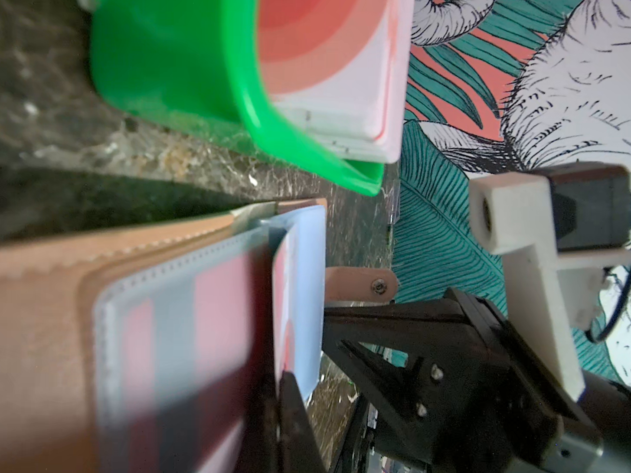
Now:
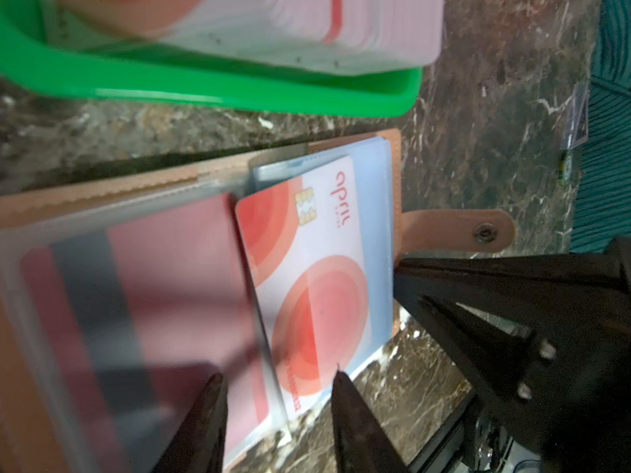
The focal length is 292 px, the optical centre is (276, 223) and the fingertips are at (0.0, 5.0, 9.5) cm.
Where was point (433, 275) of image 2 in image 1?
[351, 321]
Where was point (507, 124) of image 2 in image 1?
[369, 202]
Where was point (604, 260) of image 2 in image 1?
[452, 304]
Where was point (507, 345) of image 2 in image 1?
[399, 377]
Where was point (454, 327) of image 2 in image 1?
[364, 365]
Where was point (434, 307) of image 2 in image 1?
[350, 350]
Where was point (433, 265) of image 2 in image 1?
[350, 313]
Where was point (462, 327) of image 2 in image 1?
[369, 365]
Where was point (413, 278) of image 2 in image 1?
[336, 325]
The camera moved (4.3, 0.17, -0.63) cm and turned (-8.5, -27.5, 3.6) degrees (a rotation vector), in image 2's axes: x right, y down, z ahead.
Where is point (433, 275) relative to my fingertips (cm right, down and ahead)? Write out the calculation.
Match in image 1: (351, 321)
Lens distortion: small
With the camera's turn undone = (351, 321) rotated by (8.5, 27.5, -3.6) degrees = (537, 284)
Disparity in x = 537 − 433 = 104 px
Pixels from centre = 537 − 276 = 261 px
Depth = (focal length × move right − pixels from centre × move ahead) / disparity = (292 × 4.3 − 261 × (-0.63)) / 104 = (1255.6 − (-164.43)) / 104 = 1420.03 / 104 = 13.7 cm
Right of the camera = (x − centre x) × depth / focal length = (433 − 276) × 13.7 / 292 = 7.4 cm
Down from the camera = (y − centre y) × depth / focal length = (275 − 223) × 13.7 / 292 = 2.4 cm
Offset = (right, down, depth) − fingertips = (7.4, 2.4, 13.7) − (0.0, 5.0, 9.5) = (7.4, -2.6, 4.2) cm
Between the fingers? no
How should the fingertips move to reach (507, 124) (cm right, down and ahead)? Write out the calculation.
Match in image 1: (369, 202)
Lens distortion: small
With the camera's turn undone = (369, 202) rotated by (8.5, 27.5, -3.6) degrees = (572, 127)
Disparity in x = 572 − 507 = 65 px
Pixels from centre = 572 − 276 = 296 px
Depth = (focal length × move right − pixels from centre × move ahead) / disparity = (292 × 4.3 − 296 × (-0.63)) / 65 = (1255.6 − (-186.48)) / 65 = 1442.08 / 65 = 22.2 cm
Right of the camera ≈ 17.6 cm
Down from the camera ≈ -7.1 cm
Offset = (right, down, depth) − fingertips = (17.6, -7.1, 22.2) − (0.0, 5.0, 9.5) = (17.6, -12.1, 12.7) cm
Between the fingers? no
